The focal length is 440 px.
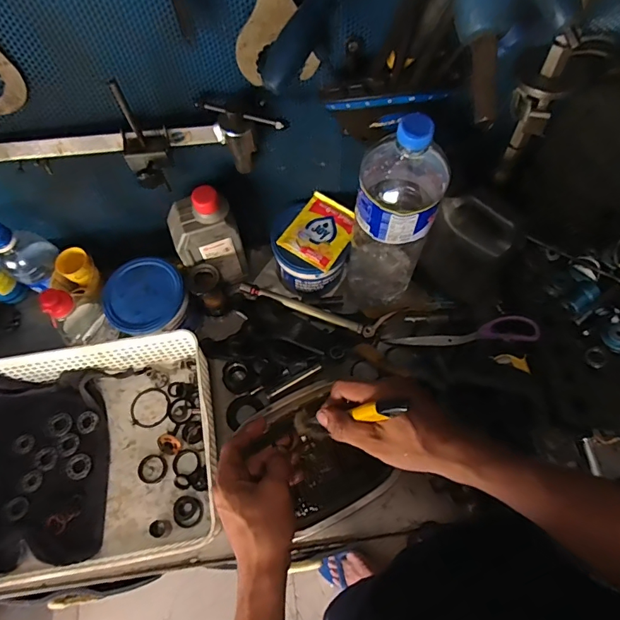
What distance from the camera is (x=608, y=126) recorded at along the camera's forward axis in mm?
483

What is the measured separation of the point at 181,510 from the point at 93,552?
0.109 meters

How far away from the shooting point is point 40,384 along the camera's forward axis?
23.20 inches

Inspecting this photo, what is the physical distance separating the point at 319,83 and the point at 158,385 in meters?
0.422

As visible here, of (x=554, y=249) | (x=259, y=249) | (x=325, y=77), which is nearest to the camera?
(x=325, y=77)

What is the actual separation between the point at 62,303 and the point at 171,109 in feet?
0.797

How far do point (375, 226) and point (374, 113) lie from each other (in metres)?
0.114

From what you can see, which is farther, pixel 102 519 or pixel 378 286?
pixel 378 286

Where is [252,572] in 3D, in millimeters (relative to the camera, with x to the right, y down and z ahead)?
(-50, 227, 383)

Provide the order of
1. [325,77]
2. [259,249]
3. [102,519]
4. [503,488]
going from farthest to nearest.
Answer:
[259,249] > [102,519] > [325,77] > [503,488]

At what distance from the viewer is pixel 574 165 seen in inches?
20.75

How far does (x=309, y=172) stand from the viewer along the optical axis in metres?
0.572

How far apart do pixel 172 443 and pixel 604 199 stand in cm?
64.7

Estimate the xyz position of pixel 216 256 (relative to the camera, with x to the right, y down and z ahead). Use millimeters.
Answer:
(-120, -70, 574)

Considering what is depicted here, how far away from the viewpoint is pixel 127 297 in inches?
22.01

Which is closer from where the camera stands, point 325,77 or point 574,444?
point 325,77

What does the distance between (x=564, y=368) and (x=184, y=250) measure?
48.6cm

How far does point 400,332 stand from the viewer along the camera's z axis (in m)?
0.631

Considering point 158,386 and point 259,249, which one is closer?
point 158,386

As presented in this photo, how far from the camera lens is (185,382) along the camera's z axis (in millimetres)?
597

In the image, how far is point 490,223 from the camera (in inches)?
19.21

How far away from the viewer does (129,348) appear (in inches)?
22.56

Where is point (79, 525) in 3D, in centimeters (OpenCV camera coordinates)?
(-27.3, 25.5, 52.5)
